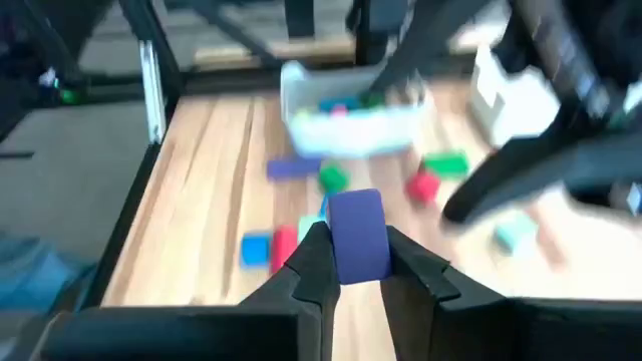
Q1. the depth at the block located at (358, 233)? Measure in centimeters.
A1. 8.9 centimeters.

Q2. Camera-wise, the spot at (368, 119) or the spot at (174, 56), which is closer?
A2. The spot at (368, 119).

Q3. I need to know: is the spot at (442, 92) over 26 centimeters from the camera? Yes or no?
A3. Yes.

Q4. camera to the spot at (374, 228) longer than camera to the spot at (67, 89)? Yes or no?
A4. No.

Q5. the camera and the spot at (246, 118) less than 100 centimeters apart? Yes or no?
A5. Yes.

